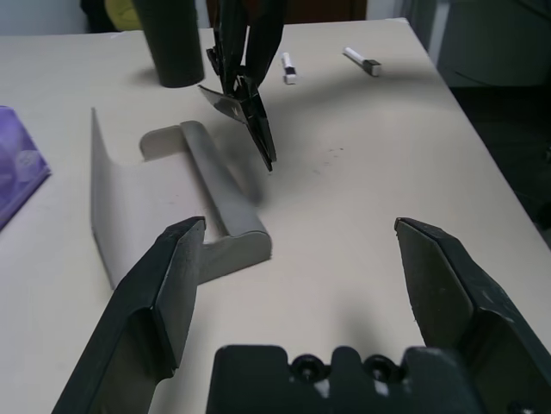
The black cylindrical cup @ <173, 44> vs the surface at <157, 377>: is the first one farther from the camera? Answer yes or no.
yes
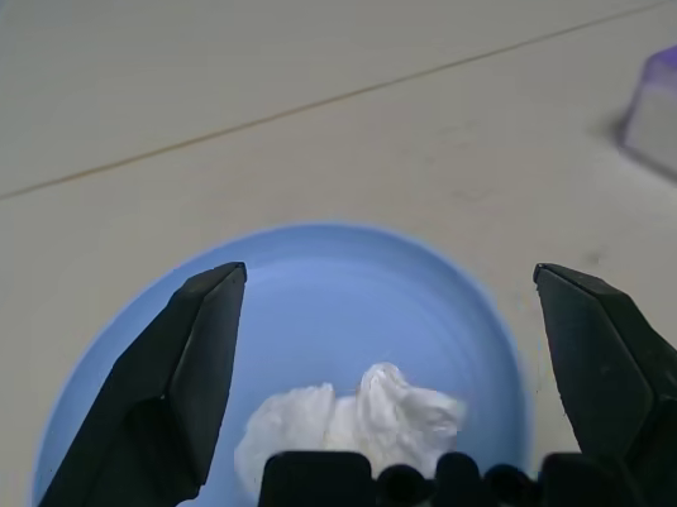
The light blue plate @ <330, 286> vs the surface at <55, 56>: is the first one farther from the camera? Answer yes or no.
no
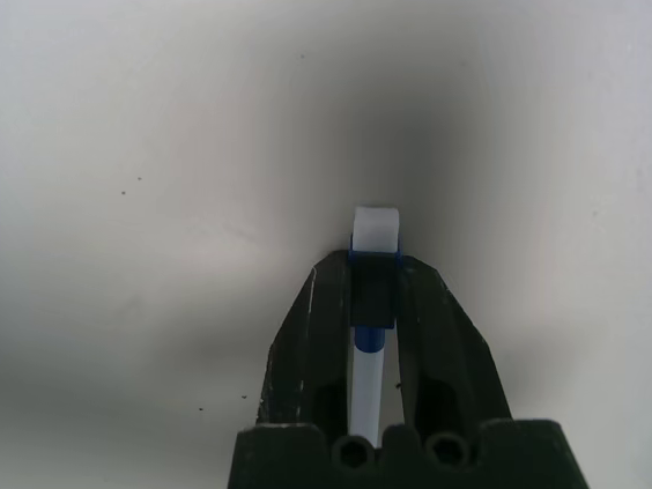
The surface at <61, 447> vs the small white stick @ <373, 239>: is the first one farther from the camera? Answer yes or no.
yes
